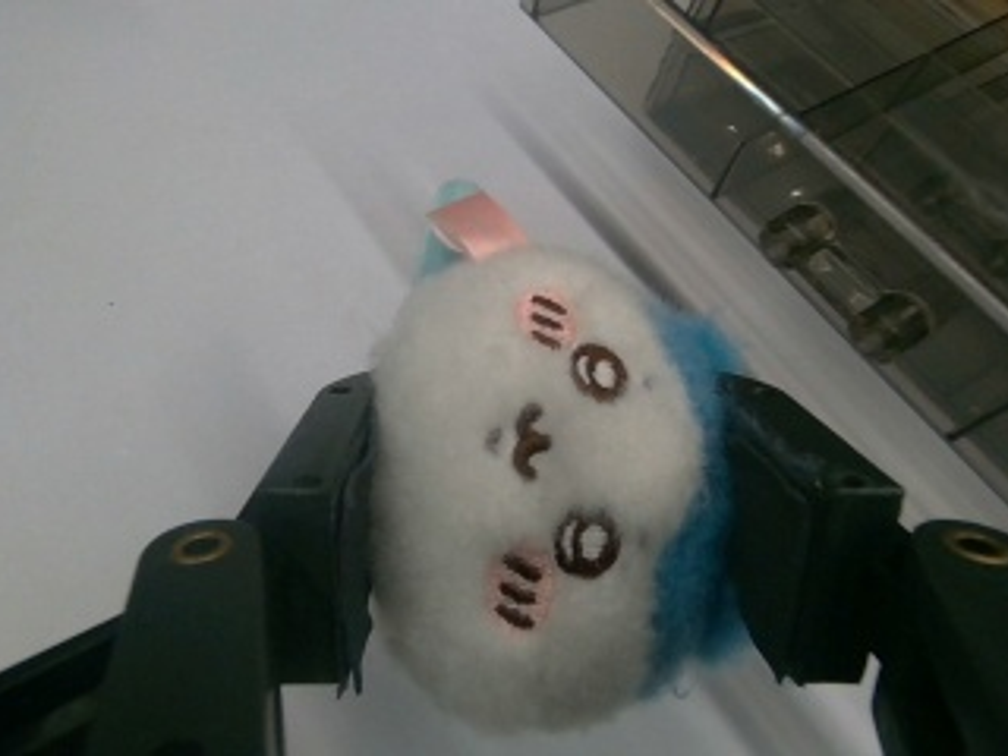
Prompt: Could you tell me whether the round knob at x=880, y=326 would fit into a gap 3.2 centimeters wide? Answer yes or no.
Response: Yes.

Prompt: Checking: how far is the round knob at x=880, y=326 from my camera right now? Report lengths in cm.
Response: 12.8 centimeters.

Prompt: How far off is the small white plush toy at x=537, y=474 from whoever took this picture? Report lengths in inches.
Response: 2.6 inches.

